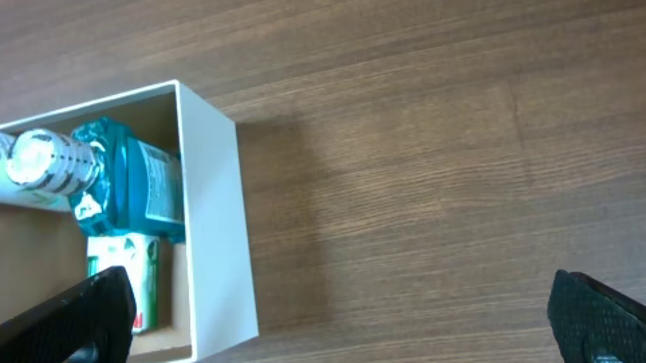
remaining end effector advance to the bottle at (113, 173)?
approximately 15.6 cm
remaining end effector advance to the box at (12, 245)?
approximately 20.7 cm
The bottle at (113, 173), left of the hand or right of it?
left
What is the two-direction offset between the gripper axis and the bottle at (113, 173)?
left by 14.7 cm and down by 6.2 cm
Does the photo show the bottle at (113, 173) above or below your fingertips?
above
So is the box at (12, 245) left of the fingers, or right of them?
left
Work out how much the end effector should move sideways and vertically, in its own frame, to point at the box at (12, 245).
left by 27.9 cm and down by 16.1 cm
